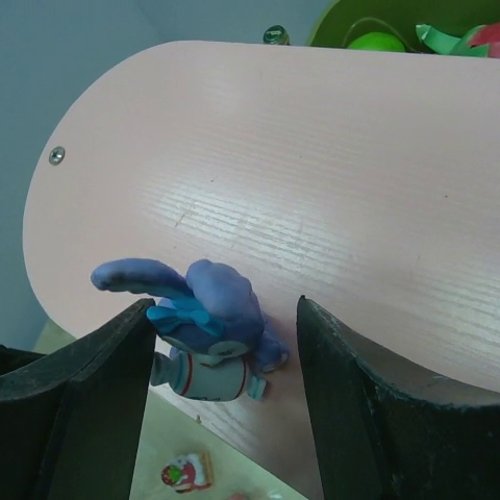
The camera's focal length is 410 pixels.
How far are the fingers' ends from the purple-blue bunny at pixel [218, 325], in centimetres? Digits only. 2.2
